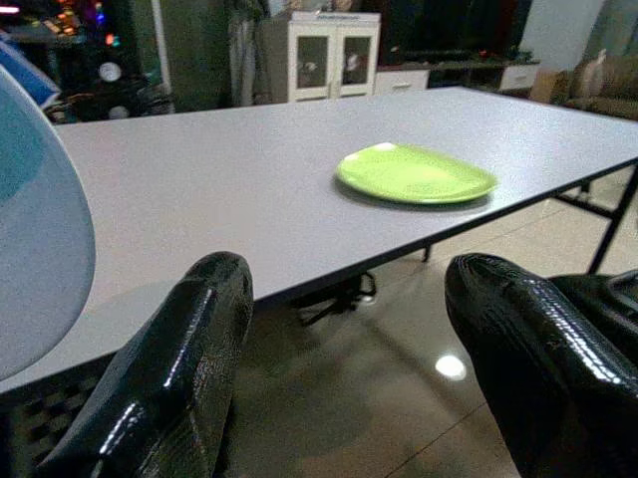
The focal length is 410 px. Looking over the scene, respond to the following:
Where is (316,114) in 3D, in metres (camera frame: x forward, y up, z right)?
(0.878, 0.257, 0.003)

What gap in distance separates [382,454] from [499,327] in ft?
3.157

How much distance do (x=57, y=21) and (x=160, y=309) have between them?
1458 mm

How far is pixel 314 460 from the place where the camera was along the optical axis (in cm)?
88.5

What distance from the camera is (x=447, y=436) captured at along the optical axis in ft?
3.107

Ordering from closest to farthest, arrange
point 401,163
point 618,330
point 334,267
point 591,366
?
1. point 591,366
2. point 334,267
3. point 401,163
4. point 618,330

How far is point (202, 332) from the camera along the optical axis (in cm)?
6.6

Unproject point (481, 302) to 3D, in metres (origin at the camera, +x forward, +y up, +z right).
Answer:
(0.082, -0.014, 0.034)

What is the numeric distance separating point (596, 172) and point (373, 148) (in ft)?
1.126

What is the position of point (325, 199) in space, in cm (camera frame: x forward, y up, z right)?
(48.2, 4.0, 1.2)

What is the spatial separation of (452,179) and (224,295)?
1.639ft

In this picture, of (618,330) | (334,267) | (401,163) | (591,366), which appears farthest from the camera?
(618,330)

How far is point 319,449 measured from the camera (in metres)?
0.911

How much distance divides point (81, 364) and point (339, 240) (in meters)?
0.235

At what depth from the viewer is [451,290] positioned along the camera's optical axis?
3.93 inches

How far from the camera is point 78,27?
1.193 meters

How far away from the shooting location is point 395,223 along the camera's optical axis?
0.435 metres

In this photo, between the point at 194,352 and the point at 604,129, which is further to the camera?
the point at 604,129

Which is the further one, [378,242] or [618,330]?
[618,330]

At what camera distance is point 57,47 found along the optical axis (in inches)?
41.10

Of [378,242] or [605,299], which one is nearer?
[378,242]

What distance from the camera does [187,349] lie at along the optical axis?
6.2 centimetres

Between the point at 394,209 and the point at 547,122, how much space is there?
2.075 ft
